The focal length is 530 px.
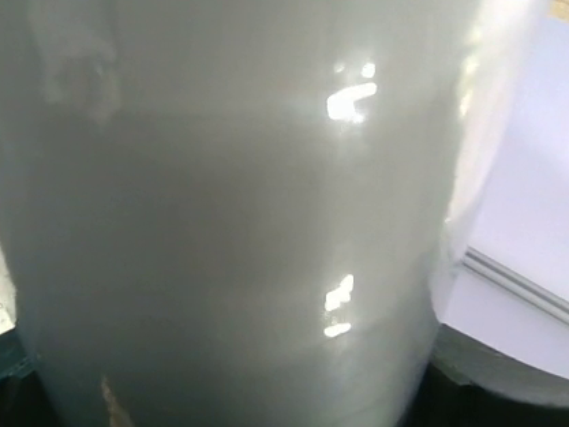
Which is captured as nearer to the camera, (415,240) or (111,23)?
(111,23)

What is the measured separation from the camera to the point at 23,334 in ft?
0.24

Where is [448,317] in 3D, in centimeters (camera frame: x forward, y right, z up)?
(96.9, 29.0, -18.5)

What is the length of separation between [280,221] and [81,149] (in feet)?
0.07

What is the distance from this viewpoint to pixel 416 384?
0.287 ft

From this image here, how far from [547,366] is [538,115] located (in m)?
0.46

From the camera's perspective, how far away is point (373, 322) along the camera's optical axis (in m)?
0.07

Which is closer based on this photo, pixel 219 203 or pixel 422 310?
pixel 219 203

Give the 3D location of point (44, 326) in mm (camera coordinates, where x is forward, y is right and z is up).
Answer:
(66, -31, -15)

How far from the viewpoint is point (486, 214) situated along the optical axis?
908mm

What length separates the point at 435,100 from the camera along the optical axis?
2.16 inches

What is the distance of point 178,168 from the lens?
4.9 cm

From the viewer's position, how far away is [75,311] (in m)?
0.06

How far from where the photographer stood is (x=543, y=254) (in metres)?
0.90

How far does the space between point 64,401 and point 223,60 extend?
0.06 metres

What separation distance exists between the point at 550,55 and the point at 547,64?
14 mm

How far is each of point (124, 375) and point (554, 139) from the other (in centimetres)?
74.9

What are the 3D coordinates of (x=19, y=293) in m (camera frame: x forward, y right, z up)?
(0.064, -0.033, -0.010)

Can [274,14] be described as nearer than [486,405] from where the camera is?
Yes

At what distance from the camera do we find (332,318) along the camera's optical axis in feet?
0.20
